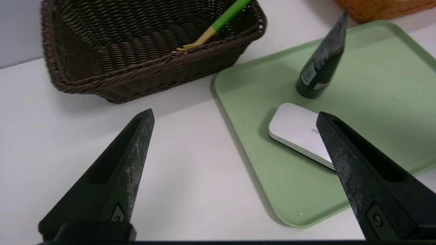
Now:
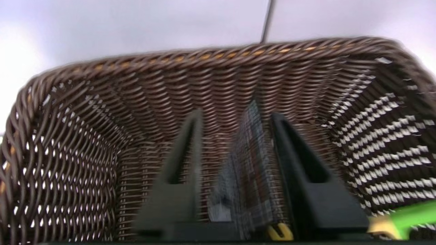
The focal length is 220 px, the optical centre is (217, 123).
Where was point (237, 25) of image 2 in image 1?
out of view
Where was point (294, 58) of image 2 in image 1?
out of view
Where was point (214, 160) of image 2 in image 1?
[152, 45]
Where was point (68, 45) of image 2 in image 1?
out of view
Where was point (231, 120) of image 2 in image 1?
[157, 22]
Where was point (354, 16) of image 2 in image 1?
out of view
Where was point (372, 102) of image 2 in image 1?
out of view
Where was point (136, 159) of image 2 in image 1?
[108, 54]
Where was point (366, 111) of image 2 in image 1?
out of view
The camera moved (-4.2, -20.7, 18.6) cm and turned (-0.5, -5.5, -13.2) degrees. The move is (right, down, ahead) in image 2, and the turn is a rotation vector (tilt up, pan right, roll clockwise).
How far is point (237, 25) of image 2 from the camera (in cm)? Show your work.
In image 1: out of view, so can't triangulate
Depth by eye: about 16.1 cm
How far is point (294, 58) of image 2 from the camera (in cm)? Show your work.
In image 1: out of view, so can't triangulate
Depth by eye: about 17.4 cm
